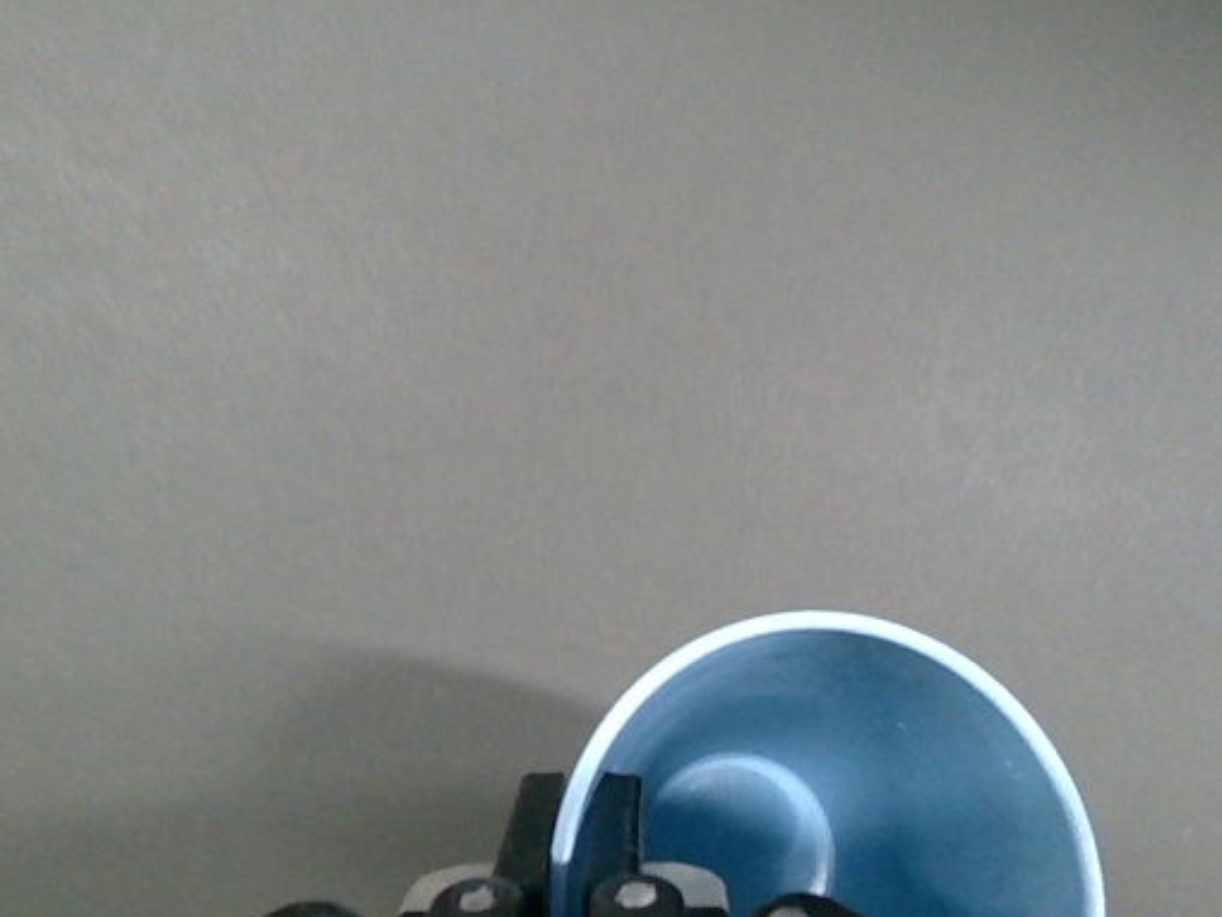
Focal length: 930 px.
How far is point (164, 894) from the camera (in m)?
0.233
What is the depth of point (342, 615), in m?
0.243
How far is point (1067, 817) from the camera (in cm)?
14.5
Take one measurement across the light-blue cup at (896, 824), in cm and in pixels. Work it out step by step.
True span ~ 8.2 cm
Edge pixels: (559, 818), (1089, 828)
Span in pixels = sqrt((1089 - 559)**2 + (828 - 818)**2) = 530 px
